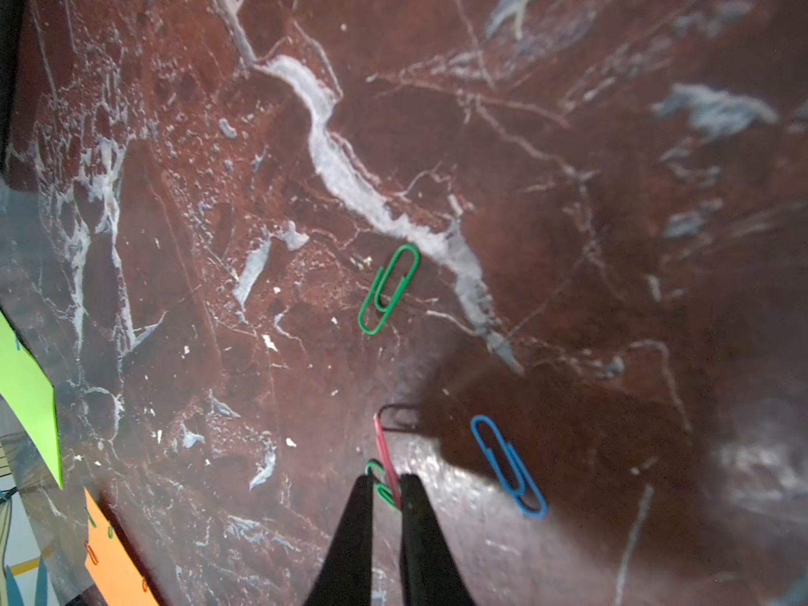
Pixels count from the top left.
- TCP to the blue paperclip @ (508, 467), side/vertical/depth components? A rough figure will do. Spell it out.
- Right three centimetres, up one centimetre and forward zero centimetres
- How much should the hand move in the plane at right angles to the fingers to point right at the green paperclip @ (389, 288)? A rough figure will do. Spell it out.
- Right zero centimetres and up four centimetres
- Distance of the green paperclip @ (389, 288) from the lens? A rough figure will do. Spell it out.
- Ten centimetres
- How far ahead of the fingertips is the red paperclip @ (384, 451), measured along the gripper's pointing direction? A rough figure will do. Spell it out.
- Two centimetres
